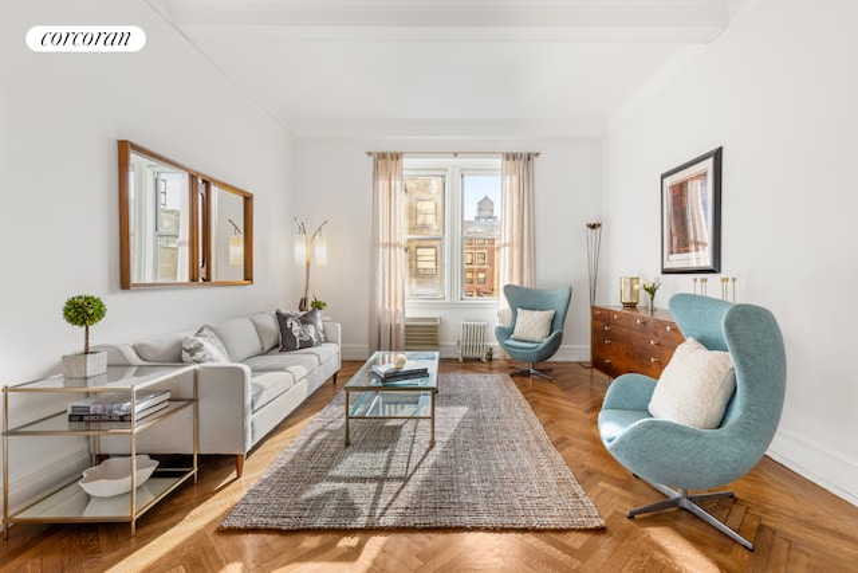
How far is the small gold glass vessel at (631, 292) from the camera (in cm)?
418.0
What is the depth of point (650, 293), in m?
3.965
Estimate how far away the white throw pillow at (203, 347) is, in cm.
257.9
